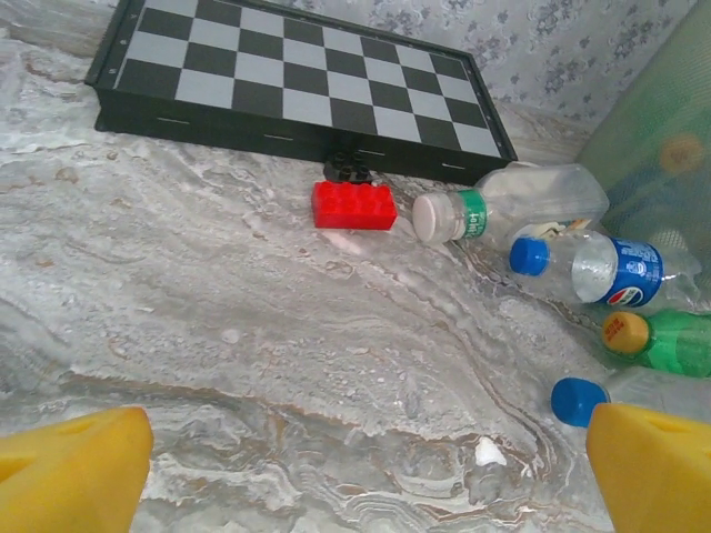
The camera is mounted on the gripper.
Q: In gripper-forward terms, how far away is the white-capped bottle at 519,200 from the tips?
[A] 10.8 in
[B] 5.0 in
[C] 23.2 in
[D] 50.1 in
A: [A]
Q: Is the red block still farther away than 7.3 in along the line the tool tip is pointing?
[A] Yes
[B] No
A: [A]
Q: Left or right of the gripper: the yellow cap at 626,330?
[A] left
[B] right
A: [B]
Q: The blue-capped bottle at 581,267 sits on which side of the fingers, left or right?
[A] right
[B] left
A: [A]
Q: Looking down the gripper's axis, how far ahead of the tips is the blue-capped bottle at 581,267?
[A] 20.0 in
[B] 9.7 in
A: [B]
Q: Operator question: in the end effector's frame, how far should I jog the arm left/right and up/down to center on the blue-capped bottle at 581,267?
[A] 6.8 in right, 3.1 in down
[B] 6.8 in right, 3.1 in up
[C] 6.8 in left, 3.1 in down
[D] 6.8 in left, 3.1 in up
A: [A]
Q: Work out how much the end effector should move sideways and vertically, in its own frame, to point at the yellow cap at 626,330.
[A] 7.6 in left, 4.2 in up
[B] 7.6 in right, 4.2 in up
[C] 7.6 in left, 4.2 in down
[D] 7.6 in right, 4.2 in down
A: [D]
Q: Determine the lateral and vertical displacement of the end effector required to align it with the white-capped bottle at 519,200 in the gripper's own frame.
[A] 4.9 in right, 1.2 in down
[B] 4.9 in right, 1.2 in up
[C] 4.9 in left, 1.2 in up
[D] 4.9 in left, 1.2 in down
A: [A]
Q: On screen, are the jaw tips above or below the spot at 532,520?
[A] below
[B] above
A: [B]
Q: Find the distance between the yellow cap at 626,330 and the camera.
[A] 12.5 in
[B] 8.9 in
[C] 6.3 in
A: [A]
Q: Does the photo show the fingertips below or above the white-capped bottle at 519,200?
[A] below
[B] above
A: [A]
